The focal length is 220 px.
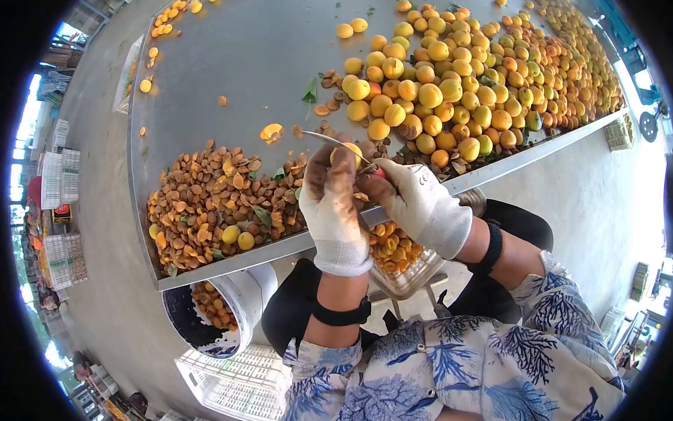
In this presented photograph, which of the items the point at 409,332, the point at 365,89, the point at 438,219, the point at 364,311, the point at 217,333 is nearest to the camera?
the point at 438,219

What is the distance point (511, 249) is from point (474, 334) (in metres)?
0.130

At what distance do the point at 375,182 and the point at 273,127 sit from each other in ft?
0.800

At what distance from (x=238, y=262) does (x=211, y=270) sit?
0.069 metres

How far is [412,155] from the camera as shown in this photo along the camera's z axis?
36.1 centimetres

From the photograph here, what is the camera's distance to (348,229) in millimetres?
210

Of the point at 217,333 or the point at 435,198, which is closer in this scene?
the point at 435,198

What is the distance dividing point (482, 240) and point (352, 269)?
15.2cm

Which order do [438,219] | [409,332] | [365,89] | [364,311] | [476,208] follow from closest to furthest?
[438,219] < [364,311] < [409,332] < [365,89] < [476,208]

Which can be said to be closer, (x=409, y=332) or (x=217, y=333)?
(x=409, y=332)

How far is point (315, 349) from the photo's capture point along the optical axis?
0.794 ft

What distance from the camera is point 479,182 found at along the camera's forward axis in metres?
0.309

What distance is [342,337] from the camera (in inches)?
9.73

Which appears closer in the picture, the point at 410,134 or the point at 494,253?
the point at 494,253

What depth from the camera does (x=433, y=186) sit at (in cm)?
21.8

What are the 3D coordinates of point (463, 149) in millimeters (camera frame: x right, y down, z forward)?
(212, -101, 314)

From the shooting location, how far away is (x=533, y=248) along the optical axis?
20.7cm

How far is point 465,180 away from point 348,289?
0.821 feet

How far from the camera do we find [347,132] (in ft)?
1.239

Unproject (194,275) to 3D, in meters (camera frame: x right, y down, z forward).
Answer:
(-0.285, 0.131, 0.363)

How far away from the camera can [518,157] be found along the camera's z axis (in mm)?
296

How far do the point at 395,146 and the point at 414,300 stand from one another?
67.7 cm

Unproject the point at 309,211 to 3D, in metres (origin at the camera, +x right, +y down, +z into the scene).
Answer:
(-0.028, 0.001, 0.231)
